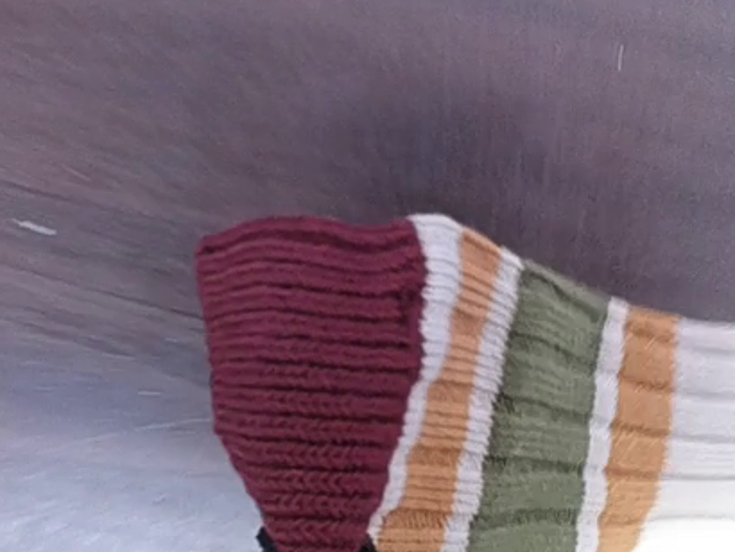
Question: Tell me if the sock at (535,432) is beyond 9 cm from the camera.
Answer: Yes.

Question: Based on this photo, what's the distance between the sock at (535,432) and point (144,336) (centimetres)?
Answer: Approximately 10.8 cm.

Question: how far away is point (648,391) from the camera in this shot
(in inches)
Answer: Approximately 6.3 in.

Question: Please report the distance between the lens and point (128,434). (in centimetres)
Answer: Approximately 15.9 cm.

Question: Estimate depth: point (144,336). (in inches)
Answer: Approximately 6.3 in.

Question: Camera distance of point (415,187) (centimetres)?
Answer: Approximately 16.7 cm.

